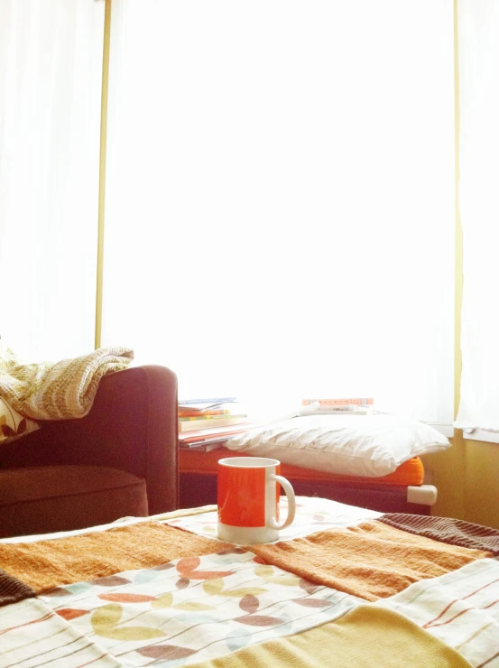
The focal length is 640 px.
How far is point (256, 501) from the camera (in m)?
0.788
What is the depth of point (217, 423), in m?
2.125
